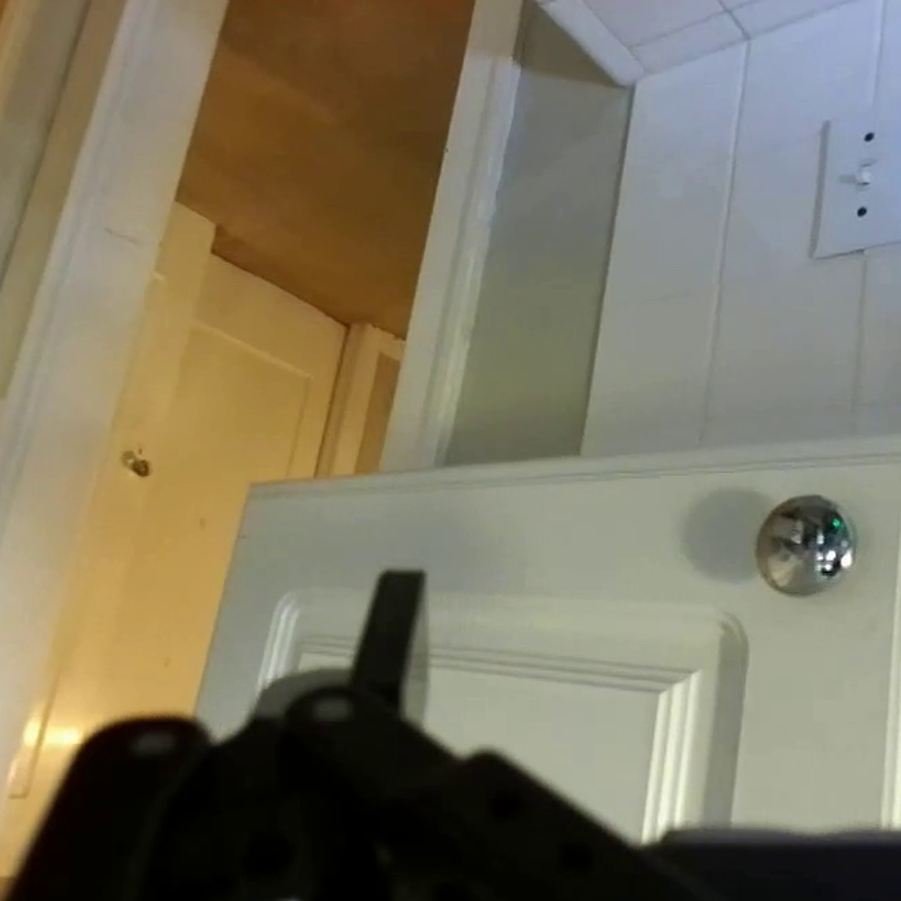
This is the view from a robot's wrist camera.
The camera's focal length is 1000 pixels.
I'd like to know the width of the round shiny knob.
2.9 centimetres
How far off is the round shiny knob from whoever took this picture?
28.9 centimetres
